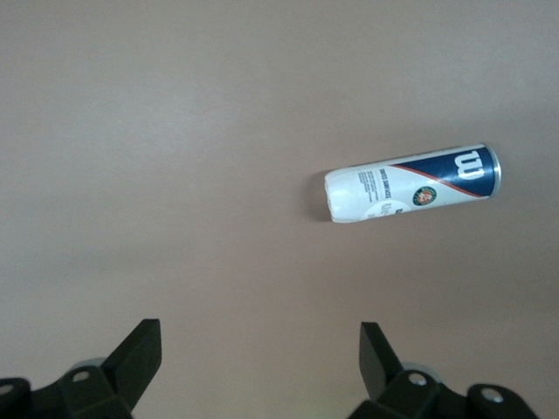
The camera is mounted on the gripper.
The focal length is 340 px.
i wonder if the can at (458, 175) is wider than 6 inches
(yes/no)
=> No
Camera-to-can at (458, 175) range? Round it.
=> The distance from the camera to the can at (458, 175) comes out to 17 inches.
